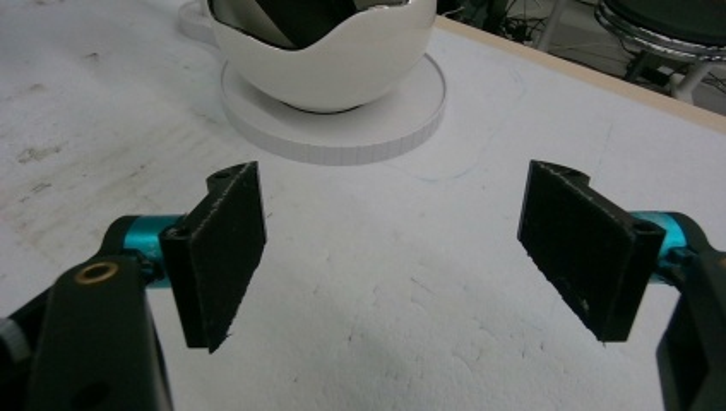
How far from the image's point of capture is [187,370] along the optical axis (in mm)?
148

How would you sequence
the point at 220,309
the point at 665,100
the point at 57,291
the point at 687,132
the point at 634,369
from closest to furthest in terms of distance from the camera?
the point at 57,291 → the point at 220,309 → the point at 634,369 → the point at 687,132 → the point at 665,100

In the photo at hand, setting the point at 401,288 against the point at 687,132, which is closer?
the point at 401,288

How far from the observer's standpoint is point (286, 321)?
0.165 meters

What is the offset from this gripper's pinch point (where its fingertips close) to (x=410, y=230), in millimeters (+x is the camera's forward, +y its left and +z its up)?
(91, -17, -5)

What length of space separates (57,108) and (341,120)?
0.191 metres

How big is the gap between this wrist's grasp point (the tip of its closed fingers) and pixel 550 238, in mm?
44

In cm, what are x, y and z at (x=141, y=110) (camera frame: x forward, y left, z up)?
(25.3, 15.1, 6.6)

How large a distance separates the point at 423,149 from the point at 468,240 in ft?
0.246

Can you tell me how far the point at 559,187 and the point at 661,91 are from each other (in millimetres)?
1950

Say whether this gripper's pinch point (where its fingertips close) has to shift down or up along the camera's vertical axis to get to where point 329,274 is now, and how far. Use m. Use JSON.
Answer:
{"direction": "down", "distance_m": 0.025}

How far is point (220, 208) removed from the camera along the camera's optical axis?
0.087m

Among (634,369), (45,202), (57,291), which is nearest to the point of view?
(57,291)

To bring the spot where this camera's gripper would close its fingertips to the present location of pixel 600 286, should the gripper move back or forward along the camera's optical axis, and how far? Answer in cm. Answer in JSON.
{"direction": "back", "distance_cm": 3.0}

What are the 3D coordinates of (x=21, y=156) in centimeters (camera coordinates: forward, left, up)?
(21.6, 19.9, 2.9)

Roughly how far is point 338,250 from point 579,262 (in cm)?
12.1

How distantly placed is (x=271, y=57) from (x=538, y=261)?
0.515 feet

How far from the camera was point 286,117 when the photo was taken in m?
0.239

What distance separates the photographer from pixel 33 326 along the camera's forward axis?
0.065 m

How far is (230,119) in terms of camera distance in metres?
0.247

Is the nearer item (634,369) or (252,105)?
(634,369)

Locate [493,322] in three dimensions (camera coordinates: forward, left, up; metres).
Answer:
(0.171, -0.061, -0.054)

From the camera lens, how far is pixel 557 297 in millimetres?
183

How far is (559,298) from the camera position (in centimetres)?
18.2

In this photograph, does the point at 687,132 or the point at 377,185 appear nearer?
the point at 377,185

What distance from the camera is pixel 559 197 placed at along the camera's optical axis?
0.095 meters

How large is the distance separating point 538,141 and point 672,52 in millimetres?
756
